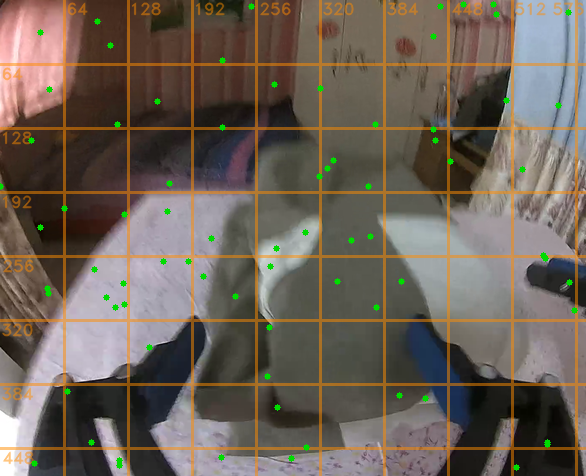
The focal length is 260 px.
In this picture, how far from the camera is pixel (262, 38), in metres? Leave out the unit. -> 2.26
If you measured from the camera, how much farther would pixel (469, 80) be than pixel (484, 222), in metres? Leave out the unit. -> 1.33
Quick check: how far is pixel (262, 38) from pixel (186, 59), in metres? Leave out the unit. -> 0.91
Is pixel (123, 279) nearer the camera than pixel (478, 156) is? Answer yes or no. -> yes
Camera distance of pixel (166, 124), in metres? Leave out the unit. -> 1.88
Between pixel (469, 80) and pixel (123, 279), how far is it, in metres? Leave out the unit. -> 2.97
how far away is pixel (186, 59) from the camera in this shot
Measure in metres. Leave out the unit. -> 2.33
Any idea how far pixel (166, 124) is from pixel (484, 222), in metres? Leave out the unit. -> 2.28
